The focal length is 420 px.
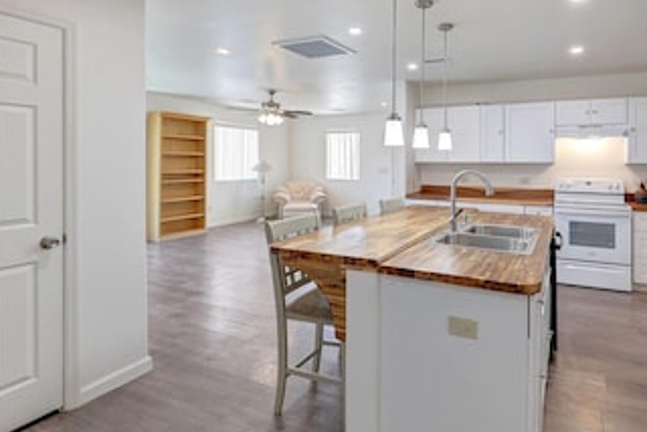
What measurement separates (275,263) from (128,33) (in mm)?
1711

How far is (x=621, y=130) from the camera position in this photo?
4.02 m

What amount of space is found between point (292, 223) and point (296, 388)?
1014 mm

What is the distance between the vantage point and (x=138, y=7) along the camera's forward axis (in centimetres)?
276

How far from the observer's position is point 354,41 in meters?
3.63

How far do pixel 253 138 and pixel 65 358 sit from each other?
22.6ft

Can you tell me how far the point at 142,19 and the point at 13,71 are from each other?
2.67 feet

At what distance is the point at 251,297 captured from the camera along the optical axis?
445cm

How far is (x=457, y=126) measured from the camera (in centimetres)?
517

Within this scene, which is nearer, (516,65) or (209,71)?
(516,65)

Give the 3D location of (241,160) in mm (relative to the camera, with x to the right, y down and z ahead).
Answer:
(-1486, -1255, 8984)

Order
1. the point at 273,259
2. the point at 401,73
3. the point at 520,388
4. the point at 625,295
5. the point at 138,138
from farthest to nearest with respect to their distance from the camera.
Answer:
the point at 401,73 > the point at 625,295 > the point at 138,138 > the point at 273,259 > the point at 520,388

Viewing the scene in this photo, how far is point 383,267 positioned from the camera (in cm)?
179

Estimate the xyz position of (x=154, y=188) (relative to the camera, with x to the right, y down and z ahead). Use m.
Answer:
(-2.59, -0.56, 7.54)

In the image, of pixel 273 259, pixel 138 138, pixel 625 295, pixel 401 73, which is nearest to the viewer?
pixel 273 259

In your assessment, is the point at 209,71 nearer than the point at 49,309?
No

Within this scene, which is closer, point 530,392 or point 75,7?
point 530,392

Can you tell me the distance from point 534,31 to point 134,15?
2940 mm

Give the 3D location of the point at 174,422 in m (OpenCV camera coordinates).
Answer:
(-0.70, 1.04, 2.51)

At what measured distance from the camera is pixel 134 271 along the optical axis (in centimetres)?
295

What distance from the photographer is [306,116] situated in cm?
914

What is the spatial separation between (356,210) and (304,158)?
6342 mm

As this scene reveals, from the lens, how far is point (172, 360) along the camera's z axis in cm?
322
